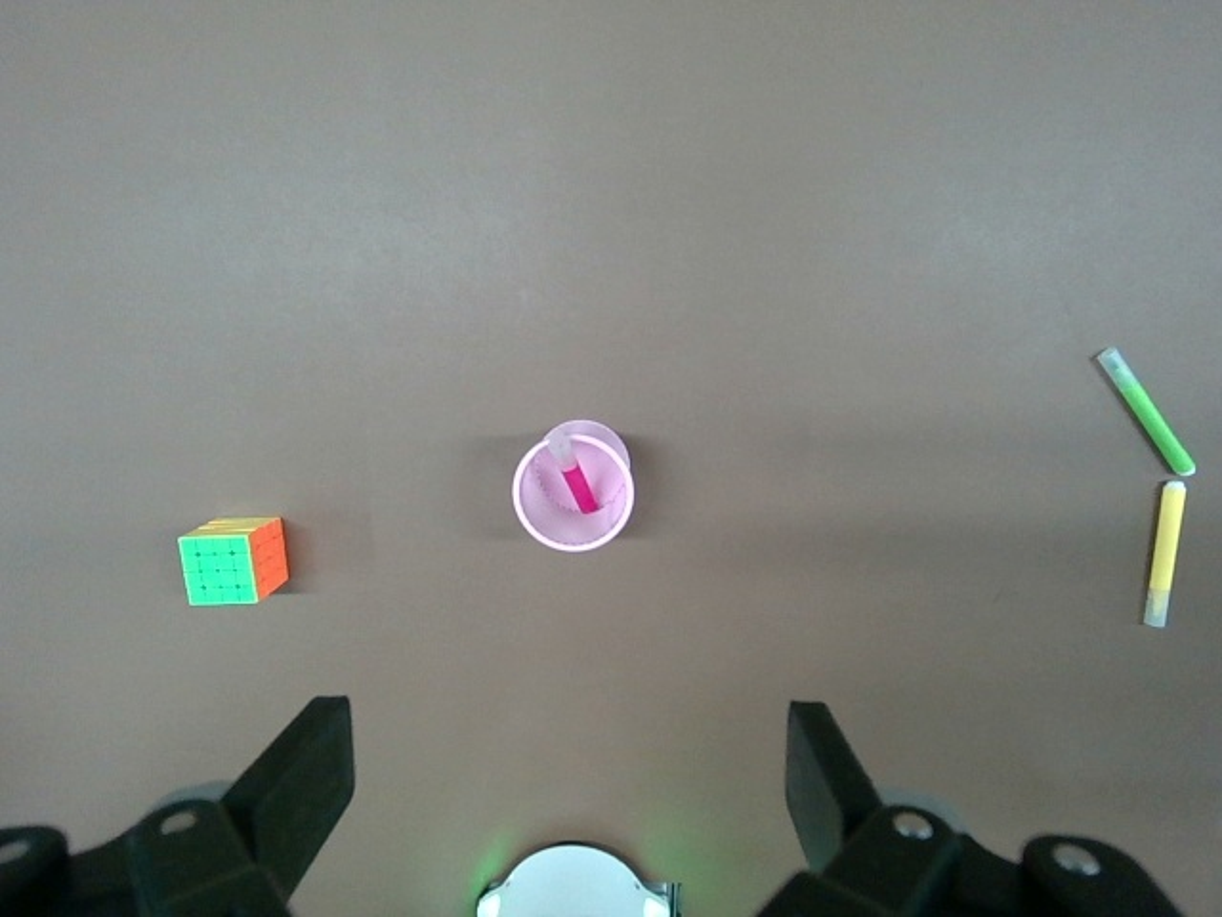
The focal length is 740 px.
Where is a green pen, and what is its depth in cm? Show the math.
Location: (1114, 363)
Edge pixels: (1104, 350), (1189, 475)
Span in the image = sqrt((1189 - 1104)**2 + (475 - 350)**2) = 151 px
Physical span ~ 13.2 cm
Depth = focal length * physical span / span in the image = 740 * 13.2 / 151 = 64.7 cm
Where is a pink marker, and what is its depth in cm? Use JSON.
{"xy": [558, 444], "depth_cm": 54.6}
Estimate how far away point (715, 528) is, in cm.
65.4
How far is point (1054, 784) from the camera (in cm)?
68.9
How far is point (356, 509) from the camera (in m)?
0.660
